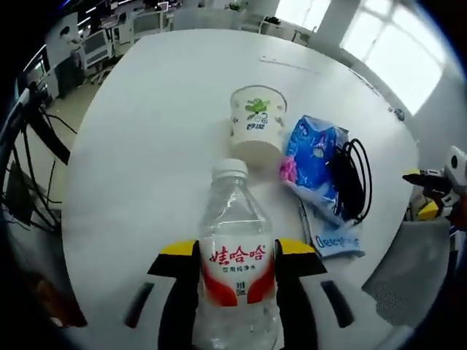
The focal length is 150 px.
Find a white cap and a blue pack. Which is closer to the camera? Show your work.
White cap: at (230, 167), depth ≈ 11.2 cm
Blue pack: at (315, 138), depth ≈ 19.9 cm
Comparison: 11.2 < 19.9
Answer: white cap
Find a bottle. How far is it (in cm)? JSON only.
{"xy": [226, 294], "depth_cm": 7.5}
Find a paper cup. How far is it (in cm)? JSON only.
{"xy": [258, 106], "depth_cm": 14.6}
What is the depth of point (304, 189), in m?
0.135
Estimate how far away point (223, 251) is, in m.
0.084
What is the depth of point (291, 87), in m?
0.310
